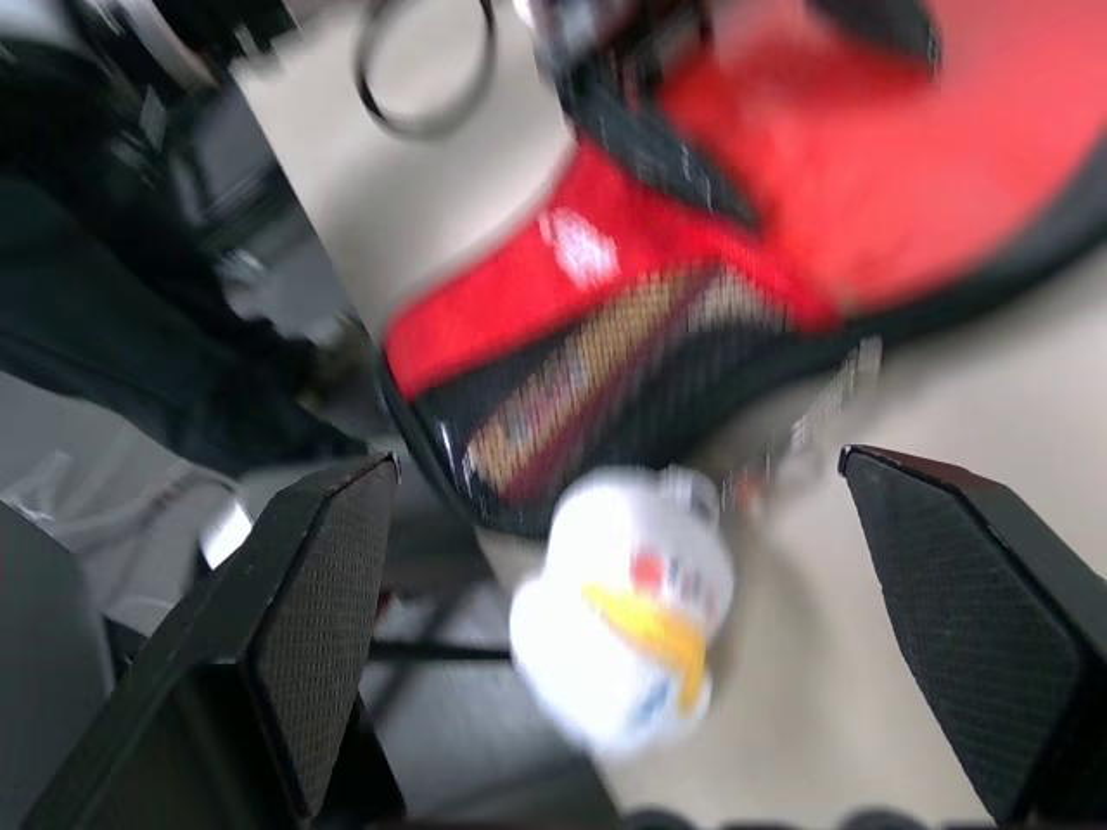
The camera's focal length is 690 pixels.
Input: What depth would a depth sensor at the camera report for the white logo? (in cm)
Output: Relative to the camera, the white logo sits at a depth of 23.2 cm.
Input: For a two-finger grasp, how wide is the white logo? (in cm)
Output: Edge to edge, the white logo spans 1.7 cm.
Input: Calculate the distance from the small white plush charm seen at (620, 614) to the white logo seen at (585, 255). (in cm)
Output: The 3D distance between the small white plush charm seen at (620, 614) and the white logo seen at (585, 255) comes to 12.2 cm.
